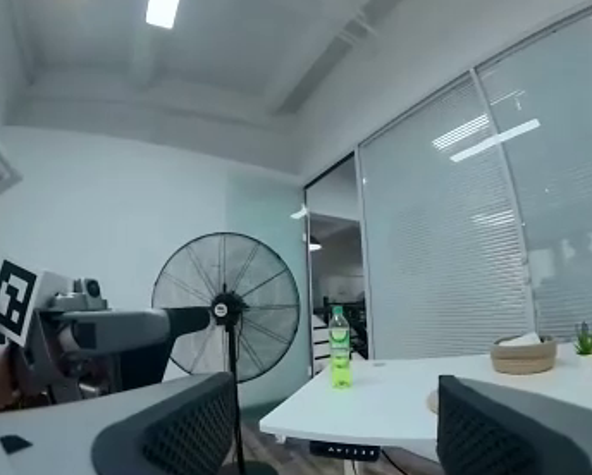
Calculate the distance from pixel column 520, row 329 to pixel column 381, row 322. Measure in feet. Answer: 3.1 ft
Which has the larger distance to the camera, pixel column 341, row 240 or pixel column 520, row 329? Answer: pixel column 341, row 240
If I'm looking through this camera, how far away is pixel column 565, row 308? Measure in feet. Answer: 2.5 ft
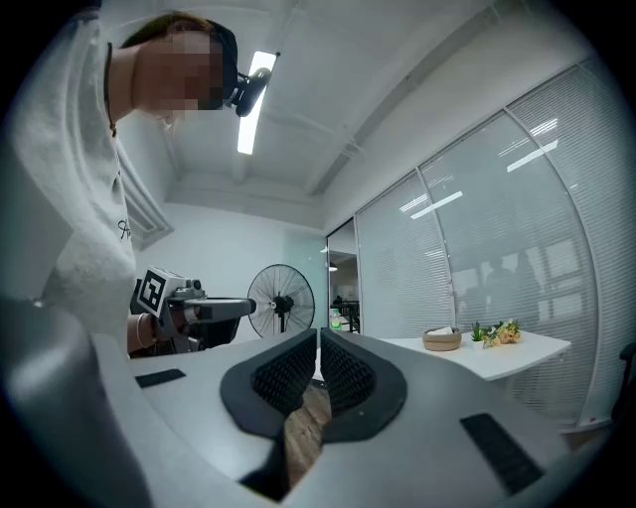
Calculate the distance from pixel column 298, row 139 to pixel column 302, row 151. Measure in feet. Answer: 0.8 ft
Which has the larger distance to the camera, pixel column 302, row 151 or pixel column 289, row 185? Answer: pixel column 289, row 185
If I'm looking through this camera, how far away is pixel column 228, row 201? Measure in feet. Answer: 7.6 ft
